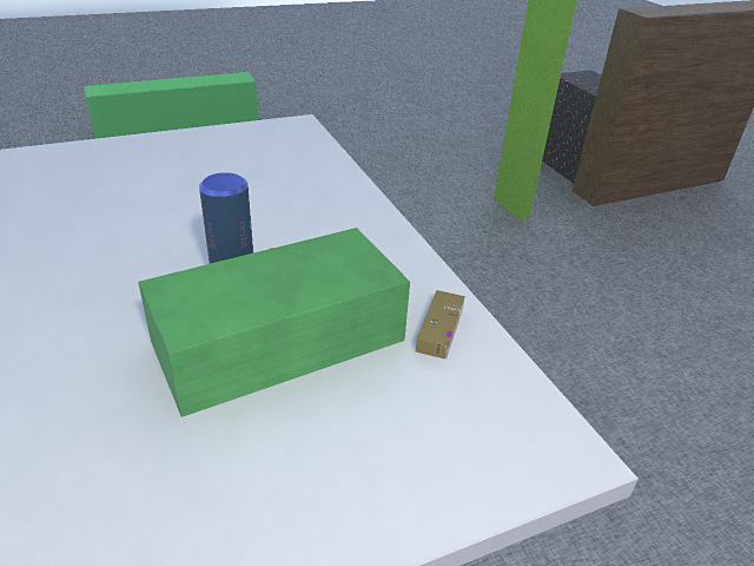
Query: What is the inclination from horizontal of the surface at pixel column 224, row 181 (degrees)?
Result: 0
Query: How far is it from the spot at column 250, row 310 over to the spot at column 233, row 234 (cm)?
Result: 14.3
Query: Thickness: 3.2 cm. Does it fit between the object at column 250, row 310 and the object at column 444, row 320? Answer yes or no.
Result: No.
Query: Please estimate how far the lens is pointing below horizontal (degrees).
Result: 36
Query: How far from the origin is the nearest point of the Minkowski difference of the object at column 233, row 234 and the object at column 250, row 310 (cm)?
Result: 4.6
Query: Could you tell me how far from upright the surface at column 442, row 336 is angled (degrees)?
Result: 90
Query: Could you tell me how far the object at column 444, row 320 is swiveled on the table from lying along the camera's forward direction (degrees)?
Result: 15
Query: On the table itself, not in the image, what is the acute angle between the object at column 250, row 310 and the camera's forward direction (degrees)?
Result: 59
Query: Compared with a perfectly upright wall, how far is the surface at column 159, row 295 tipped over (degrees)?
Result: 90
